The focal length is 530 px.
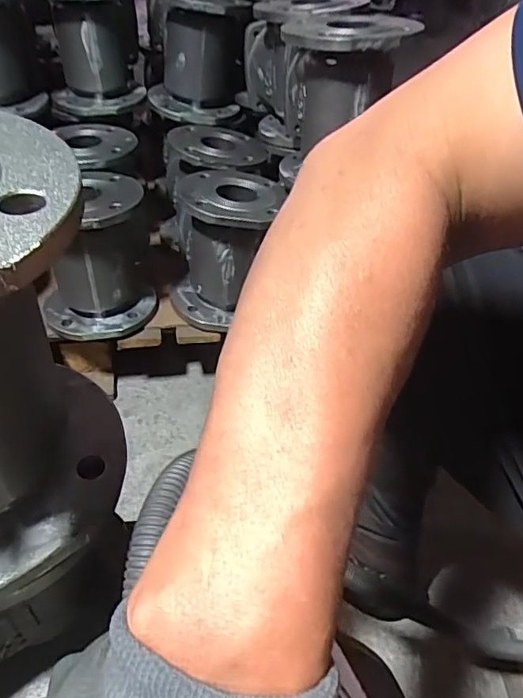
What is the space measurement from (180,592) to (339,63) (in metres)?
0.67

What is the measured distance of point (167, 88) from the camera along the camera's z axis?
0.96m

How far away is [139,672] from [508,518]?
1.441ft

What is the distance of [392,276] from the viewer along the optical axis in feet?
0.68

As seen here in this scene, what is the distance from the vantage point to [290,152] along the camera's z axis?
0.91 metres

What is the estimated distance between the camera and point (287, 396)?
194 millimetres

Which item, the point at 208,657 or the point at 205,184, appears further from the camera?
the point at 205,184

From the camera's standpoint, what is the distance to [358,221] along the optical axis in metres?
0.21

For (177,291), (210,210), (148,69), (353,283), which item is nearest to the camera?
(353,283)

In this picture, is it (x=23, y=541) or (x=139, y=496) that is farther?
(x=139, y=496)

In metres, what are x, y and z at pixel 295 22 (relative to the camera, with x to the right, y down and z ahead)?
(0.046, -0.440, 0.729)

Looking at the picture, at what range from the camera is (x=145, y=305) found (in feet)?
2.89

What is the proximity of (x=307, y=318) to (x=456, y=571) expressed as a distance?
69.0 cm

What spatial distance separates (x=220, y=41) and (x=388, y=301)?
92.0 centimetres

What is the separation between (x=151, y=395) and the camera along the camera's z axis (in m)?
0.94

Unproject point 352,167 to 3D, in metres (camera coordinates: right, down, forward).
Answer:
(0.039, -0.077, 0.230)

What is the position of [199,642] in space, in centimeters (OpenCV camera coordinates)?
(-1.9, 8.9, 15.9)

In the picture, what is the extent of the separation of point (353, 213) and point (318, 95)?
0.58 metres

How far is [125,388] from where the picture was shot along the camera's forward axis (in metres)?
0.94

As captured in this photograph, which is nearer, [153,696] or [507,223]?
[153,696]

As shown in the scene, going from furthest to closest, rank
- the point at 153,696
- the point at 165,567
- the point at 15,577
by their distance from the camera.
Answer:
1. the point at 15,577
2. the point at 165,567
3. the point at 153,696

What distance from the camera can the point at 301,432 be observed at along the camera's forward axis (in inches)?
7.39

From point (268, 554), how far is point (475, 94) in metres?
0.19
